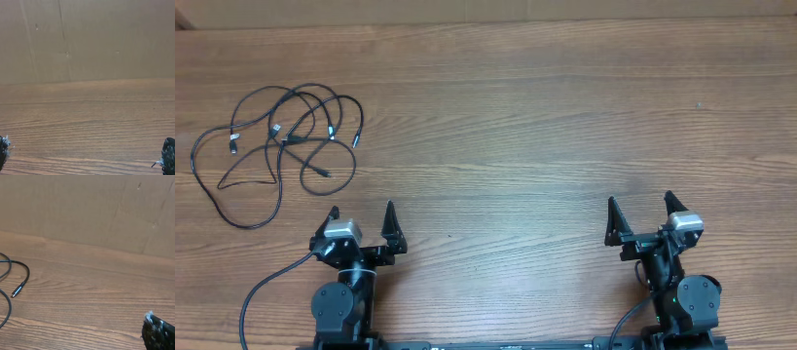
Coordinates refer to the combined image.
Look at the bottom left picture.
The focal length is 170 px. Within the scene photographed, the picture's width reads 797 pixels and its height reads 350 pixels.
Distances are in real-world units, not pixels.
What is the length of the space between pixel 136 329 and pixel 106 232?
375 mm

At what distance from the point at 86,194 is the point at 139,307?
38.2 centimetres

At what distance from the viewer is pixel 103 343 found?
28.5 cm

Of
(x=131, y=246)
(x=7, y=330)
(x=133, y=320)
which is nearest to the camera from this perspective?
(x=7, y=330)

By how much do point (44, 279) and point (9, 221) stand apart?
0.309 m

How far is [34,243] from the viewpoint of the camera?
54.3cm

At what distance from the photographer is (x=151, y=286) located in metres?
0.478

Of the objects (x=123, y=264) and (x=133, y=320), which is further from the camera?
(x=123, y=264)

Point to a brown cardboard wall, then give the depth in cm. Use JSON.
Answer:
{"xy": [105, 205], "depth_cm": 57.5}

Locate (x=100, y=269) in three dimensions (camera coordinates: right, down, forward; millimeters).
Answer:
(36, 20, 496)

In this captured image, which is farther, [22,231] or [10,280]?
[22,231]

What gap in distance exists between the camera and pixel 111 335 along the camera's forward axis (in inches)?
11.89

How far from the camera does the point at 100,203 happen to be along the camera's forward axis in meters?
0.572

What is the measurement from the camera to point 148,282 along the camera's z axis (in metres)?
0.492

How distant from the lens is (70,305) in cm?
34.0

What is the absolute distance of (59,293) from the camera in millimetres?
361

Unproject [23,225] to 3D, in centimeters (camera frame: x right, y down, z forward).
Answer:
(-23.0, -13.5, 57.6)

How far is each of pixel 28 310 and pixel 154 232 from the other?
52.4cm
